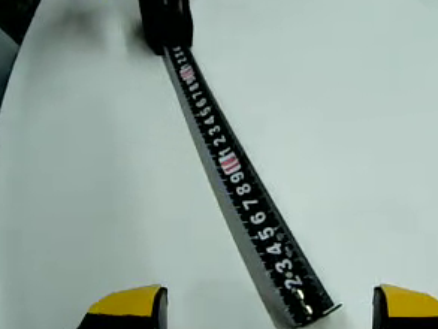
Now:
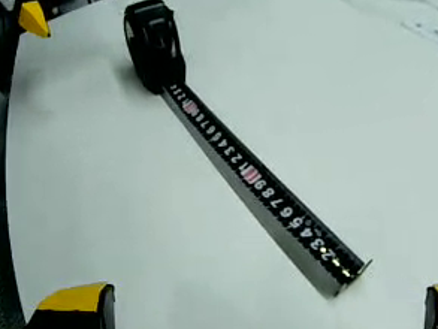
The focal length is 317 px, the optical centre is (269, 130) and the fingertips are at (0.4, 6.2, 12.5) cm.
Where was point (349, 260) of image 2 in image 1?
[316, 294]
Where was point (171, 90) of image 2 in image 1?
[172, 52]
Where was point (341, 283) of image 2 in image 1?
[298, 322]
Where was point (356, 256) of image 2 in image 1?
[325, 292]
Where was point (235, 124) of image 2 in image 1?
[231, 100]
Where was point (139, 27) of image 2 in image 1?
out of view
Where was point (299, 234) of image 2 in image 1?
[266, 248]
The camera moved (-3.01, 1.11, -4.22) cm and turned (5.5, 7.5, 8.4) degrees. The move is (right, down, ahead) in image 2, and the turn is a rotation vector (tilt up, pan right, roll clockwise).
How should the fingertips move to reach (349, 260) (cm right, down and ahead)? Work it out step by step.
Same point in image 1: (316, 294)
Lens distortion: noticeable, but triangulation still works here
Corrected for the turn = (316, 294) rotated by (-5.5, -7.5, -8.4) degrees = (302, 325)
Disparity in y = 325 - 260 = 65 px
Pixels from centre = 325 - 130 = 195 px
Depth = (focal length * move down - pixels from centre * move ahead) / disparity = (317 * 1.11 - 195 * (-4.22)) / 65 = (351.87 - (-822.9)) / 65 = 1174.77 / 65 = 18.1 cm
Right of the camera ≈ 5.0 cm
Down from the camera ≈ 8.1 cm
From the fingertips = (right, down, depth) - fingertips = (5.0, 8.1, 18.1) - (0.4, 6.2, 12.5) = (4.6, 1.9, 5.6) cm
Would the fingertips close on that exact spot? no
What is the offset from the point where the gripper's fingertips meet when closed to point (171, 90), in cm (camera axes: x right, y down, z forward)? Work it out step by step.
Same point in image 1: (172, 52)
Lens distortion: small
Corrected for the turn = (172, 52) rotated by (-5.5, -7.5, -8.4) degrees = (118, 99)
Disparity in x = 118 - 171 = -53 px
Pixels from centre = 118 - 269 = -151 px
Depth = (focal length * move right - pixels from centre * move ahead) / disparity = (317 * (-3.01) - (-151) * (-4.22)) / (-53) = (-954.17 - 637.22) / (-53) = -1591.39 / (-53) = 30.0 cm
Right of the camera ≈ -9.7 cm
Down from the camera ≈ -4.0 cm
From the fingertips = (right, down, depth) - fingertips = (-9.7, -4.0, 30.0) - (0.4, 6.2, 12.5) = (-10.1, -10.2, 17.5) cm
Would the fingertips close on that exact spot? no
